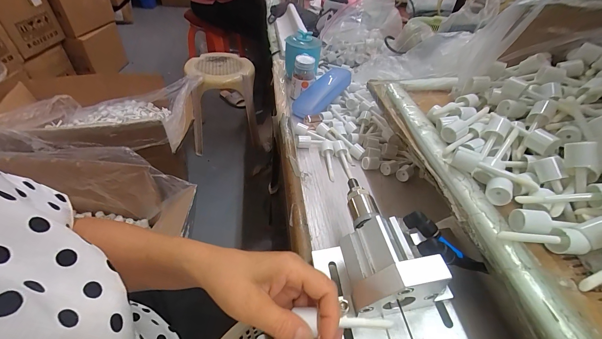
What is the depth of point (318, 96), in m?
0.537
